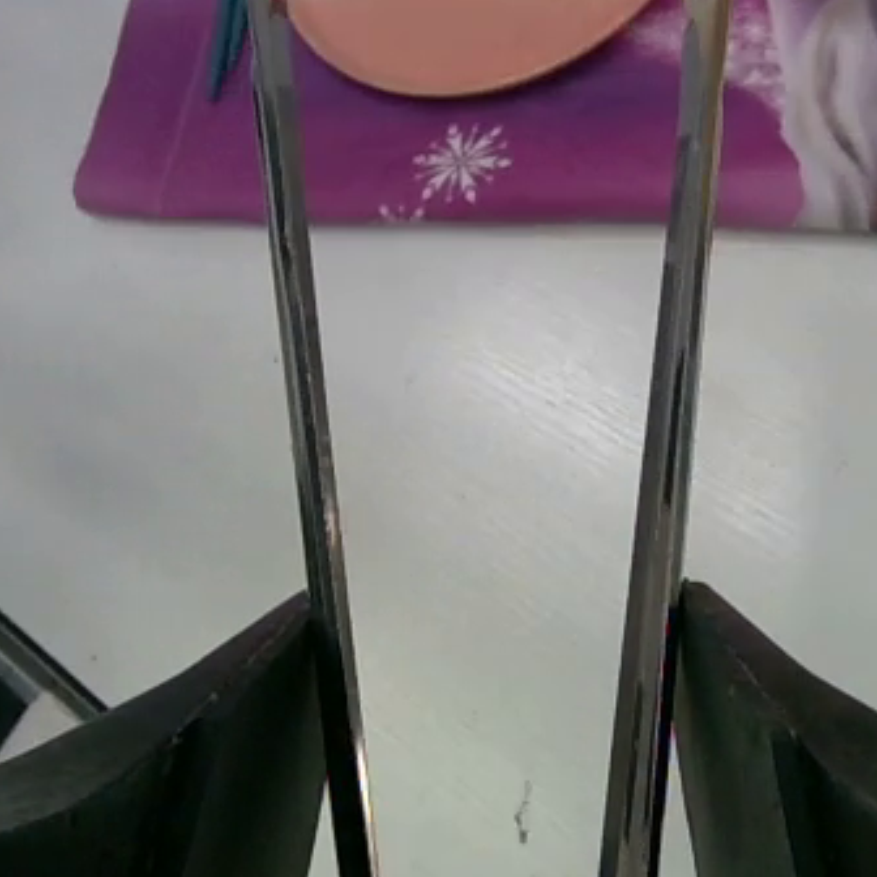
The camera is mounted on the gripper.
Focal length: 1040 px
- fingertips to the placemat near (875, 76) (cm): 32.0
